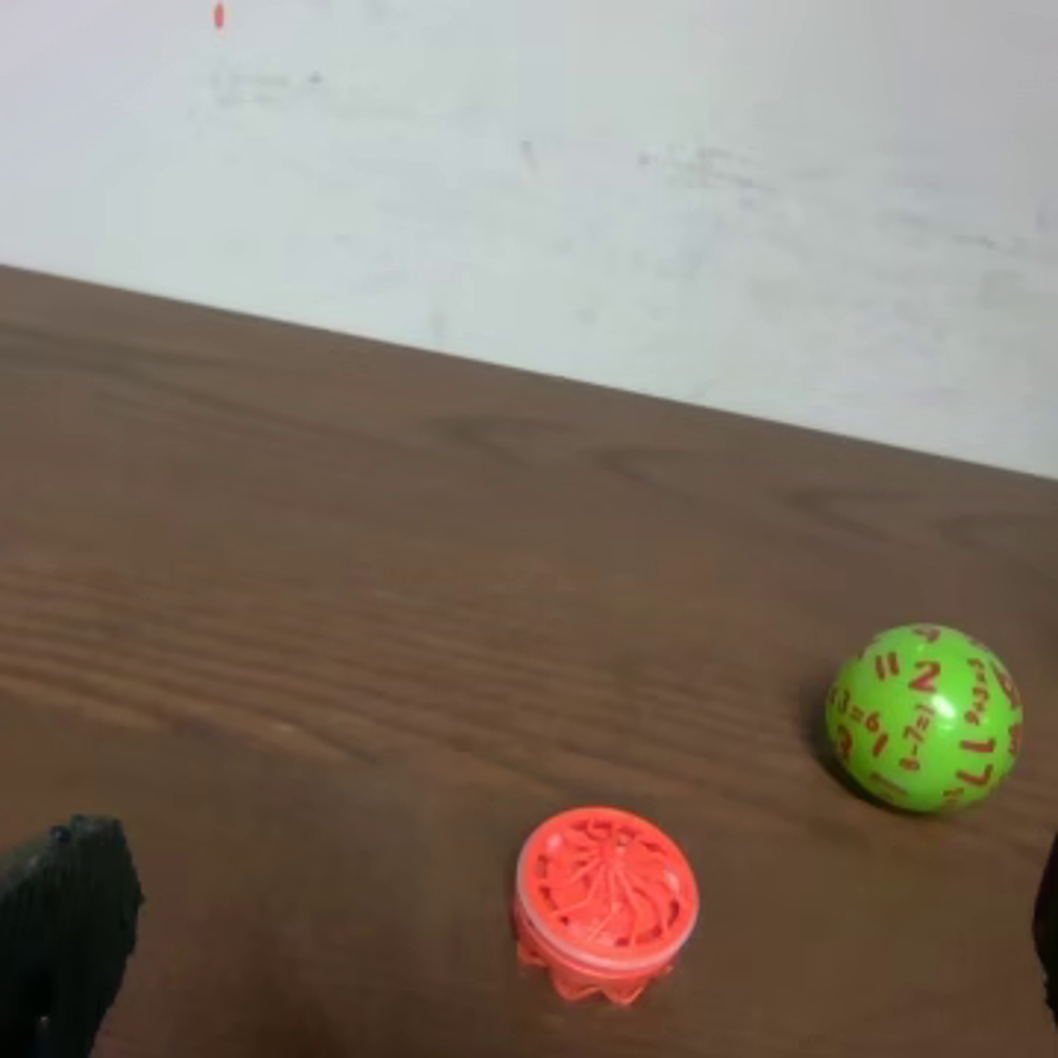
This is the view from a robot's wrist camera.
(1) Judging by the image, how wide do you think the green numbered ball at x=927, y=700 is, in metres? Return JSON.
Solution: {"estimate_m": 0.064}
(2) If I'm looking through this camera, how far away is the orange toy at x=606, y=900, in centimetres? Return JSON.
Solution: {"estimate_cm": 26.2}
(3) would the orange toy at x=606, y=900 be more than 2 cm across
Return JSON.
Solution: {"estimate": true}
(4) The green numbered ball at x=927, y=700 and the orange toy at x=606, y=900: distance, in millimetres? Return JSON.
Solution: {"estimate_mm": 129}
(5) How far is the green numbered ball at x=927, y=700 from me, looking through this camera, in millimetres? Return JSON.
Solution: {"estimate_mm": 316}
